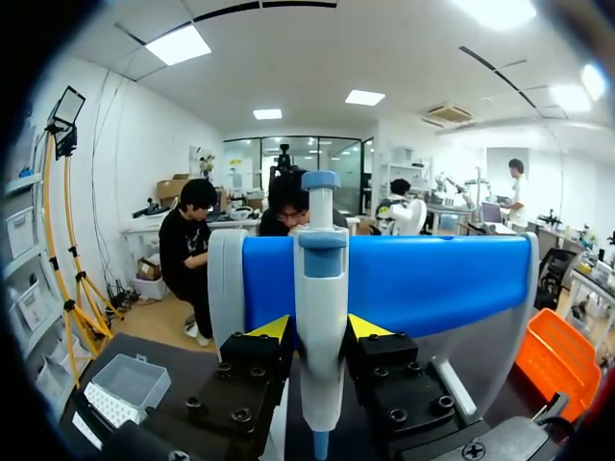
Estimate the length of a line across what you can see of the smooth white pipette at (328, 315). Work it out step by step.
Physical size ≈ 2.3 cm
Edges: (296, 315), (347, 315)
Size in pixels = 347 - 296 = 51 px
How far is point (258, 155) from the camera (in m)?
5.158
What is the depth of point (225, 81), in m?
2.089
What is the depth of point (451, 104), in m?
2.345
